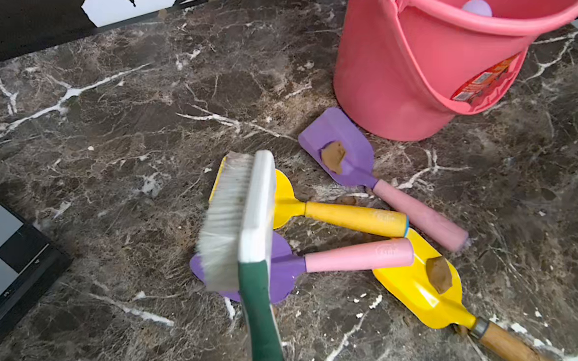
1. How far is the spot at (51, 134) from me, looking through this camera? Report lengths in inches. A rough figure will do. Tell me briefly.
From the viewpoint of this photo, the spot at (51, 134) is 14in away.
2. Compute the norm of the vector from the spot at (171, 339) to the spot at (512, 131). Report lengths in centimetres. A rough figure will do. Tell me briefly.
The distance from the spot at (171, 339) to the spot at (512, 131) is 48cm.
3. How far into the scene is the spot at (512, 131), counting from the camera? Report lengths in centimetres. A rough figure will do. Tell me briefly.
From the viewpoint of this photo, the spot at (512, 131) is 46cm away.
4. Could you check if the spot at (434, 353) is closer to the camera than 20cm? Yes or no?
No.
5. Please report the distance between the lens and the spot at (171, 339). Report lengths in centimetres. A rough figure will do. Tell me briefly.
Looking through the camera, the spot at (171, 339) is about 29cm away.
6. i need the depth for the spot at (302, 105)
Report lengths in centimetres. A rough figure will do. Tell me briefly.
The spot at (302, 105) sits 44cm from the camera.
